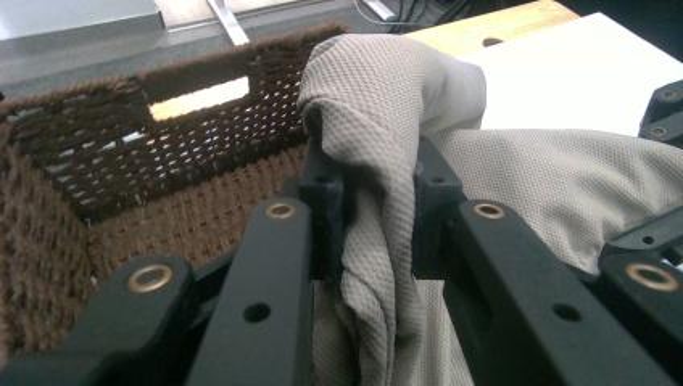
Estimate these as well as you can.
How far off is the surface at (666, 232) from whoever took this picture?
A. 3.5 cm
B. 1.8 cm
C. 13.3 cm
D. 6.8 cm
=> C
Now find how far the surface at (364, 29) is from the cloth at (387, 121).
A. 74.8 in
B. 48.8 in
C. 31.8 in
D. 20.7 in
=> A
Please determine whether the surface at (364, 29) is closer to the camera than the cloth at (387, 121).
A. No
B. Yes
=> A
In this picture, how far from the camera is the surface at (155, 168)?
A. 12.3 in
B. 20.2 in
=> A
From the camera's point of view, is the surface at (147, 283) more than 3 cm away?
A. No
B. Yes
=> B
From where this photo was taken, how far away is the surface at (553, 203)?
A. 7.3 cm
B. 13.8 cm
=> B
